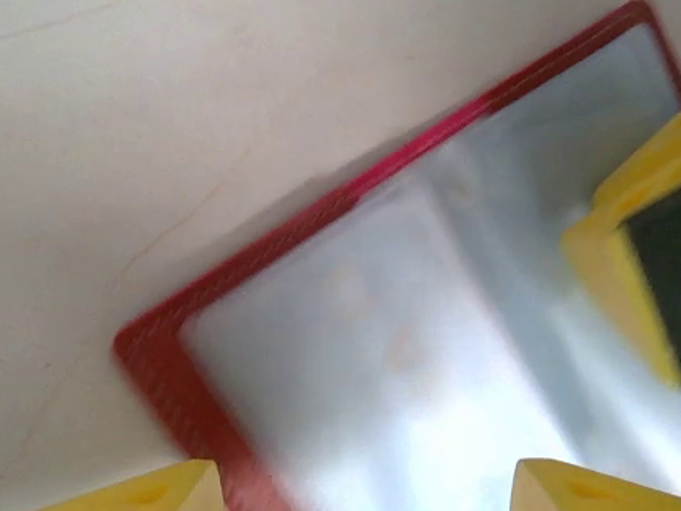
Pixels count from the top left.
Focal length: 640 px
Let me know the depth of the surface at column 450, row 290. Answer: 5.9 inches.
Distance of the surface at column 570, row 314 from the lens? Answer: 6.3 inches.
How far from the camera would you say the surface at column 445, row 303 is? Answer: 5.9 inches.
